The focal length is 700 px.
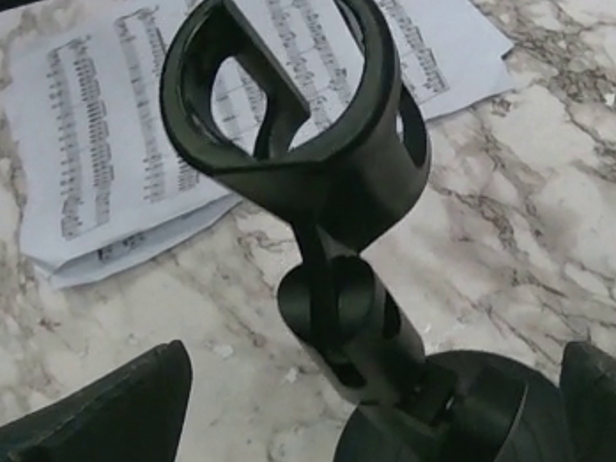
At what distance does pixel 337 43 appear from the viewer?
0.445 m

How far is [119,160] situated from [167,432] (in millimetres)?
334

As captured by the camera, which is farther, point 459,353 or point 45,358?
point 45,358

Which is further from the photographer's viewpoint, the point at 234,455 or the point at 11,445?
the point at 234,455

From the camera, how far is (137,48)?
504 mm

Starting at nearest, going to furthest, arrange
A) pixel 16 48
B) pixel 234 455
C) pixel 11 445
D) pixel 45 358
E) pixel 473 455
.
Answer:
pixel 11 445 < pixel 473 455 < pixel 234 455 < pixel 45 358 < pixel 16 48

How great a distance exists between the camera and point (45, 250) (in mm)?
410

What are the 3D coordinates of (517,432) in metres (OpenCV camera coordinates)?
(0.086, 0.083, 0.274)

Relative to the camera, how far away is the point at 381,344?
14.1 cm

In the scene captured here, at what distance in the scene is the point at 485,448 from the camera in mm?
159

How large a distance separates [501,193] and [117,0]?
13.30 inches

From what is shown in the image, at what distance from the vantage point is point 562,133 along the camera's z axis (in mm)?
359

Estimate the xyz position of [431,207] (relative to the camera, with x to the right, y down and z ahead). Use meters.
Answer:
(0.065, -0.012, 0.363)

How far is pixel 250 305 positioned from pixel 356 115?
27.0cm

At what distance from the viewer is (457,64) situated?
401mm

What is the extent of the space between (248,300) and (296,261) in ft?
0.106

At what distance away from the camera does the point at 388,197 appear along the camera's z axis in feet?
0.429

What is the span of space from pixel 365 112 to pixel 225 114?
343 mm

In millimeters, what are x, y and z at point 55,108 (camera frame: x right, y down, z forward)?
(-168, -82, 497)

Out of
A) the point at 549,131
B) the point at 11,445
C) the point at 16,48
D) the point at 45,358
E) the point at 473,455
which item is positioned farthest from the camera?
the point at 16,48

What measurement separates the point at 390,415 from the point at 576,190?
218 mm

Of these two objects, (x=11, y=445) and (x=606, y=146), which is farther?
(x=606, y=146)

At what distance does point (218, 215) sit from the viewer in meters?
0.402
